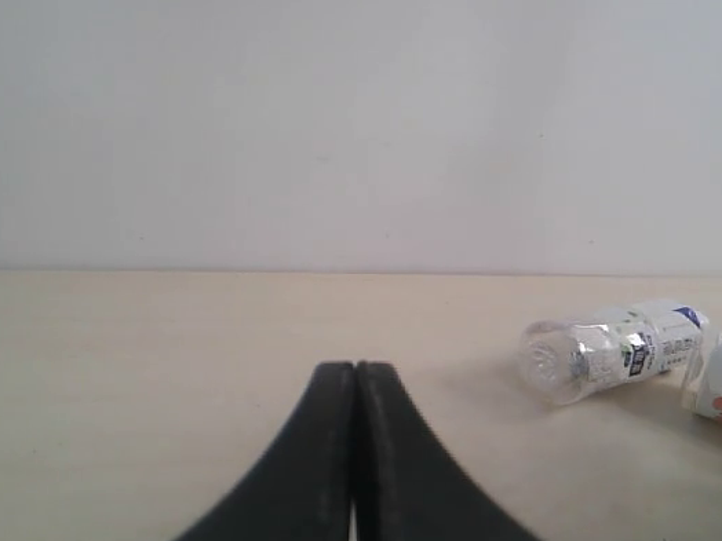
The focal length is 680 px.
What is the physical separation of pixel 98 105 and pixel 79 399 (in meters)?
0.259

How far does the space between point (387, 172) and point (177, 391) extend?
0.302 m

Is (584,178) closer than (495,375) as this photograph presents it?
No

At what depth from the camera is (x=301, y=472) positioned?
0.082m

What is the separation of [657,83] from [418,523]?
72.3cm

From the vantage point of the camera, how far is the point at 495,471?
46.9 centimetres

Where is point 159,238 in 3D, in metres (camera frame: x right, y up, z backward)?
(-0.197, 0.031, -0.661)

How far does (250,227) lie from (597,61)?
38.2cm

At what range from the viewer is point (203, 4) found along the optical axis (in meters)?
0.562

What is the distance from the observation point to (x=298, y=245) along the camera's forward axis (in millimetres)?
697

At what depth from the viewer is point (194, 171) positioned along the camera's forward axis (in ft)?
2.082

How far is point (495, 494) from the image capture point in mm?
448

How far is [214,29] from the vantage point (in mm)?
574

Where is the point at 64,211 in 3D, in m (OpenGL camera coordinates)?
(-0.276, 0.055, -0.629)

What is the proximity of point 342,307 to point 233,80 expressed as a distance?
23.4 centimetres

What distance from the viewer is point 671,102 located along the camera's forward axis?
2.320 feet

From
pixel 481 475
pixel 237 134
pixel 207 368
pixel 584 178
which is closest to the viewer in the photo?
pixel 481 475

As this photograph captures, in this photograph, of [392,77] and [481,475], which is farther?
[392,77]

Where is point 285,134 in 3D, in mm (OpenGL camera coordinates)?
(-71, 129, -634)

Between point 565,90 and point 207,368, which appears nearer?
point 207,368

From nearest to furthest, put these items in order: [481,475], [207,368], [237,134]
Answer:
[481,475]
[207,368]
[237,134]

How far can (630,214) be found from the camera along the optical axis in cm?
76.7

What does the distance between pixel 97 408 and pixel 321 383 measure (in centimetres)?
41.7
